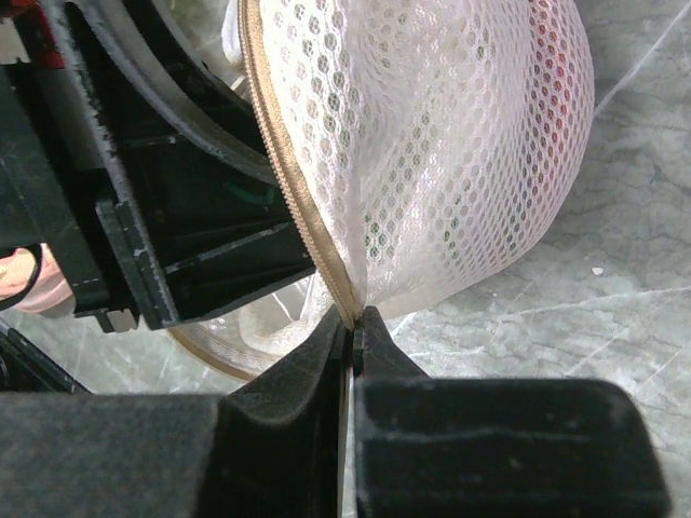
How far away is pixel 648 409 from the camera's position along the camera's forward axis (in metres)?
0.196

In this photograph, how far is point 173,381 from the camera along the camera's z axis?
1.184 feet

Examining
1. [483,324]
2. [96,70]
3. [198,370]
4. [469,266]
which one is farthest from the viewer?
[198,370]

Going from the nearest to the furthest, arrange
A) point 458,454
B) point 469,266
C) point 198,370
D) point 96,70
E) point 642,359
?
point 458,454
point 96,70
point 469,266
point 642,359
point 198,370

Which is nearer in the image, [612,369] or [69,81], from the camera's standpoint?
[69,81]

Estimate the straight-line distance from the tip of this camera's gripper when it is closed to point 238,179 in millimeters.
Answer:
58

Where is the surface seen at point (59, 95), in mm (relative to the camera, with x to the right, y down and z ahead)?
(-74, -43, 126)

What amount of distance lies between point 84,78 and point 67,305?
0.370m

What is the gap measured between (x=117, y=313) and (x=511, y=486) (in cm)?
14.5

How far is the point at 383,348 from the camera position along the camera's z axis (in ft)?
0.339

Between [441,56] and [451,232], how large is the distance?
0.050 metres

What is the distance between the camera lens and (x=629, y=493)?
2.9 centimetres

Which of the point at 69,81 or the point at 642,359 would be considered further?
the point at 642,359

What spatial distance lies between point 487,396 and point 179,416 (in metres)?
0.022

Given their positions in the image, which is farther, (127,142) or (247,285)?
(247,285)

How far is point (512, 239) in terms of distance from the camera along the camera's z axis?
0.540 ft

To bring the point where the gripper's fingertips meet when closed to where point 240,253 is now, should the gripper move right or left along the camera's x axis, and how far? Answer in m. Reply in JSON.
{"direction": "left", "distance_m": 0.040}

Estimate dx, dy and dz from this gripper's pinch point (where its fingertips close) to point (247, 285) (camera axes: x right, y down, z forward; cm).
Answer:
(-3.8, -0.9, 2.0)

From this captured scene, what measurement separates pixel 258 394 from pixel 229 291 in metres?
0.091

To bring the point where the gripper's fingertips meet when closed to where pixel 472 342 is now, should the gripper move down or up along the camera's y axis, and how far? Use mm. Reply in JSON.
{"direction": "down", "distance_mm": 25}

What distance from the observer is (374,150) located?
116 mm

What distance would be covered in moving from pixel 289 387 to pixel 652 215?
0.180m

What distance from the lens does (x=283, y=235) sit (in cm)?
16.7

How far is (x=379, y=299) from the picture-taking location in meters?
0.138

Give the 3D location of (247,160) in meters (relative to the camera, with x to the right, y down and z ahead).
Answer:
(-0.029, -0.030, 0.143)

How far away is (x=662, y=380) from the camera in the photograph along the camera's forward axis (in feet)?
0.631

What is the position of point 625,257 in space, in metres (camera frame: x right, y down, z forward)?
(0.122, -0.001, 0.196)
